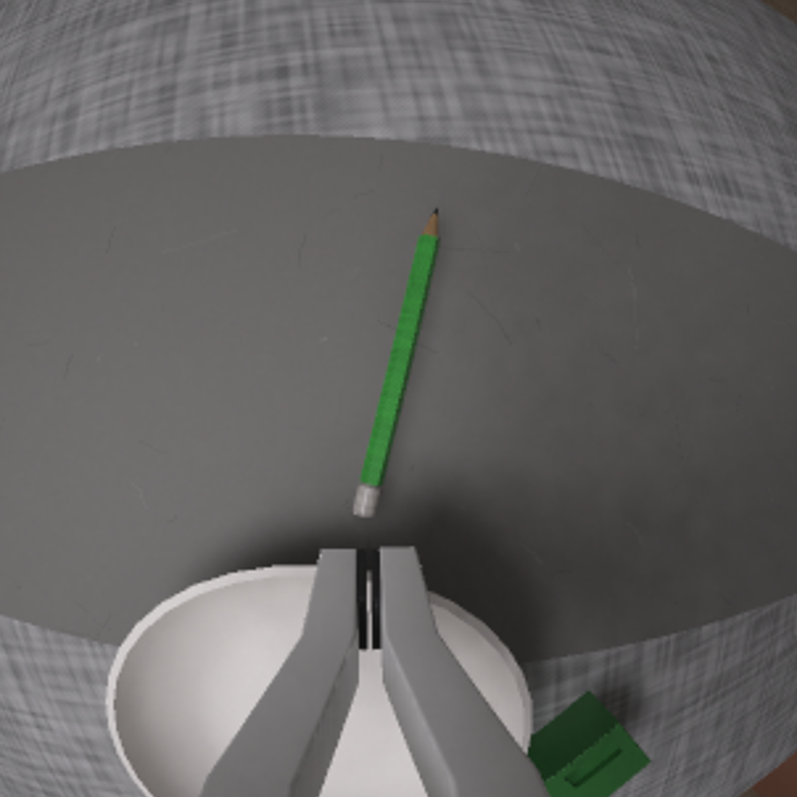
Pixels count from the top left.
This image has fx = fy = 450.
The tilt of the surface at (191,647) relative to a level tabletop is 37°.
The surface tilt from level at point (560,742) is 90°.
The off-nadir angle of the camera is 8°.
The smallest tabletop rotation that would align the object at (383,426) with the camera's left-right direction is 76°.
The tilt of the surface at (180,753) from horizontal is 39°.
